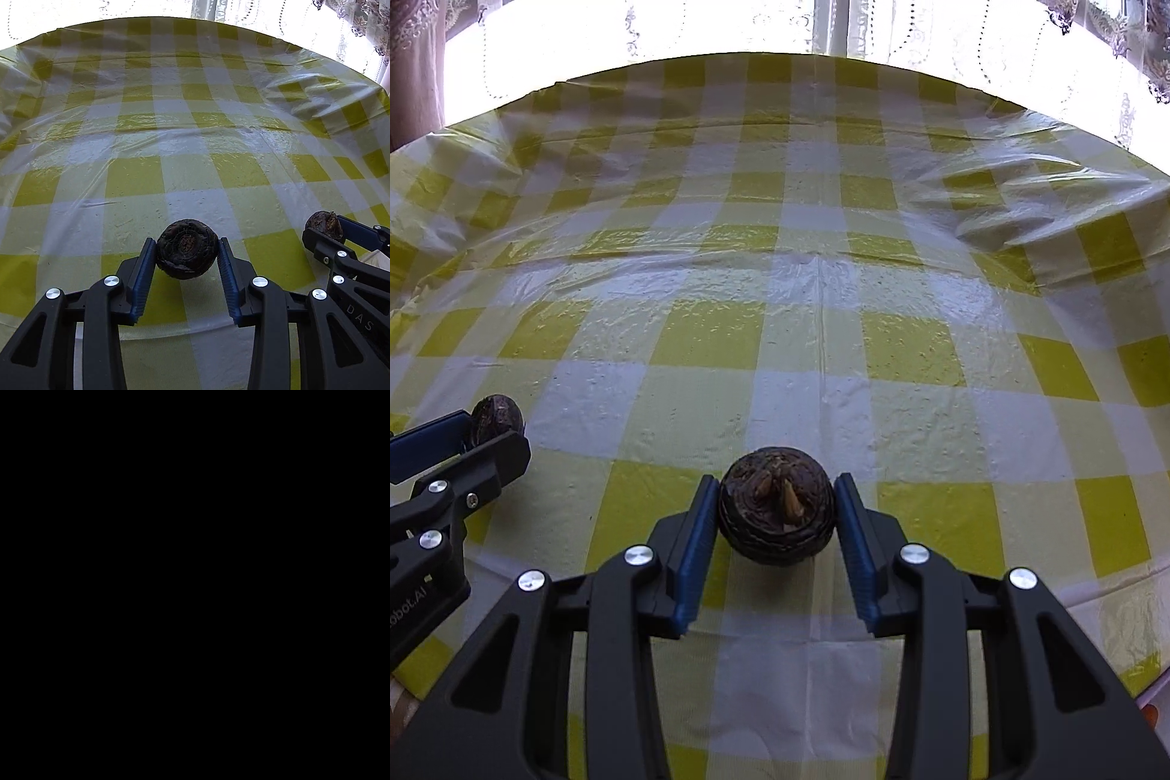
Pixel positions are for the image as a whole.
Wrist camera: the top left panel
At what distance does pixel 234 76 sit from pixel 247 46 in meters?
0.140

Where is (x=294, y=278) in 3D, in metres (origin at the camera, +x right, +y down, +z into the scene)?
(0.083, 0.069, 0.142)

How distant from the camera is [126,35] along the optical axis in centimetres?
33.7

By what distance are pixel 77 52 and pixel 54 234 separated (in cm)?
42.4

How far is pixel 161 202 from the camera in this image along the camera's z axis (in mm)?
178

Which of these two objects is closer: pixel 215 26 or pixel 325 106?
pixel 325 106

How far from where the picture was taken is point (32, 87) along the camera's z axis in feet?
0.873

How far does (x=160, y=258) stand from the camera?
0.115m

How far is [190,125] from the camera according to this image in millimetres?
273

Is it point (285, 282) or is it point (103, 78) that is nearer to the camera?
point (285, 282)

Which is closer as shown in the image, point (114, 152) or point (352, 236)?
point (352, 236)

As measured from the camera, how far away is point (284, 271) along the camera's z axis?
145 mm

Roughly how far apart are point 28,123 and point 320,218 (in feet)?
1.421

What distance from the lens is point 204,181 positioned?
201mm

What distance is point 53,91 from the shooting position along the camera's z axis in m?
0.292

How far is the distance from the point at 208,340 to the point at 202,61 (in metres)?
0.491

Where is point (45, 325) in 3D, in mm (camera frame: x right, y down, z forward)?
(-56, 49, 47)
